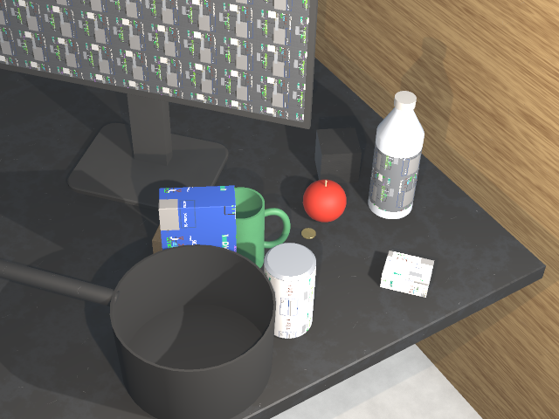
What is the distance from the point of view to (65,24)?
51.61 inches

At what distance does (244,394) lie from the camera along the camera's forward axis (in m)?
1.12

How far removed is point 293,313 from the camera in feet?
3.91

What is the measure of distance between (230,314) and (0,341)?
303 millimetres

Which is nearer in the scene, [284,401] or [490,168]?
[284,401]

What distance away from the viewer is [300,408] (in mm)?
2012

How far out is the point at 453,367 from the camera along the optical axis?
2.03m

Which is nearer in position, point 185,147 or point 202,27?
point 202,27

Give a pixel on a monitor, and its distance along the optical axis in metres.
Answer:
(162, 68), 1.316 metres

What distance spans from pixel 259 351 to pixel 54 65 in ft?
1.84

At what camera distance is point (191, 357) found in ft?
3.94

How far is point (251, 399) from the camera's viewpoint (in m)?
1.15

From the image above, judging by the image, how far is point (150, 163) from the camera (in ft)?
4.80

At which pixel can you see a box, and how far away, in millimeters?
(407, 273), 1281 millimeters

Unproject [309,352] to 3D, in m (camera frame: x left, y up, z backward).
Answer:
(-0.039, -0.187, -1.216)

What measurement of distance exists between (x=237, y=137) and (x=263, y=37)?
0.32 meters

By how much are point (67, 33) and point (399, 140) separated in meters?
0.49

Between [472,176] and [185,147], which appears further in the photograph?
[472,176]

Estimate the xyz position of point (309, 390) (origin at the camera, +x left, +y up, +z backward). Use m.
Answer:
(-0.038, -0.231, -1.185)
